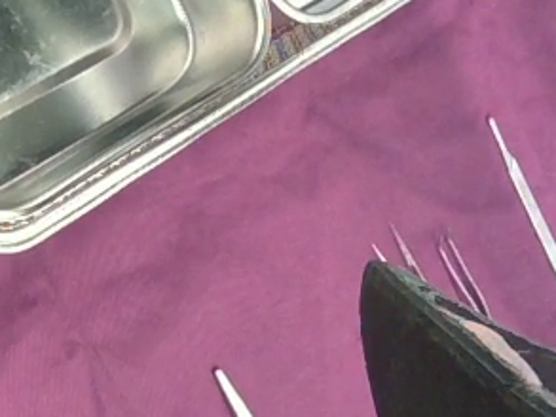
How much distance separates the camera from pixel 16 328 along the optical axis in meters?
0.304

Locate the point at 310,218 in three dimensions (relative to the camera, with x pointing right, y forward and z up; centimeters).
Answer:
(1.4, 40.6, -0.5)

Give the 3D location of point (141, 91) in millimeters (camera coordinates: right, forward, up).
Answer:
(-58, 341, 49)

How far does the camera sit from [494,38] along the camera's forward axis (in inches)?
20.08

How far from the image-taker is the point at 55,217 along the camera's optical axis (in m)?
0.247

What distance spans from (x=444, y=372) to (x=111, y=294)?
23.7 centimetres

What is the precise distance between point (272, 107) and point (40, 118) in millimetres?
124

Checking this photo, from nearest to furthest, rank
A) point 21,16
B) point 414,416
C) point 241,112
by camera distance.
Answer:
1. point 414,416
2. point 21,16
3. point 241,112

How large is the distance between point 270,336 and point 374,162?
0.112 metres

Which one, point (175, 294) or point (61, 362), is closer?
point (61, 362)

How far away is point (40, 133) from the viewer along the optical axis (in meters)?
0.310

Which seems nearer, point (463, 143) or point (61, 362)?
point (61, 362)

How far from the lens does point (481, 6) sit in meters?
0.503

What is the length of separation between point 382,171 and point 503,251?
0.105m

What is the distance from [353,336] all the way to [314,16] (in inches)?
6.39

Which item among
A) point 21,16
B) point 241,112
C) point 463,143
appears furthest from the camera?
point 463,143

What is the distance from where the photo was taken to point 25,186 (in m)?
0.298

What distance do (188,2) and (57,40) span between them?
0.063 meters

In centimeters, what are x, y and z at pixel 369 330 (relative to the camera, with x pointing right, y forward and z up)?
(1.5, 14.7, -2.1)

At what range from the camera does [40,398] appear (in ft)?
1.013

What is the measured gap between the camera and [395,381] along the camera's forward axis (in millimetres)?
133

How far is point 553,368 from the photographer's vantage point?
0.334 feet
